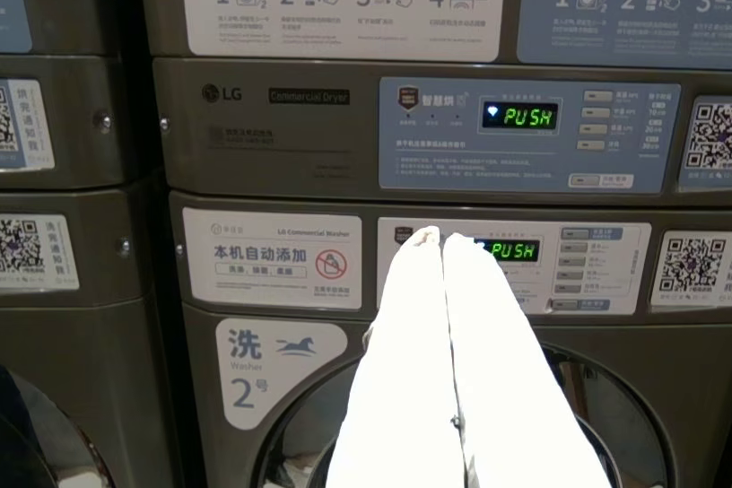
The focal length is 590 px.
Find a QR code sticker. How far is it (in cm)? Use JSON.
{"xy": [723, 126], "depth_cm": 57.0}
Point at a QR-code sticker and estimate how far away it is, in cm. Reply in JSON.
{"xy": [25, 241], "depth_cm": 63.2}
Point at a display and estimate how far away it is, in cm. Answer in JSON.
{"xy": [516, 116], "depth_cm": 56.1}
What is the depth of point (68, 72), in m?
0.573
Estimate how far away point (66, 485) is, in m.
0.771
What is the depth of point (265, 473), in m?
0.750
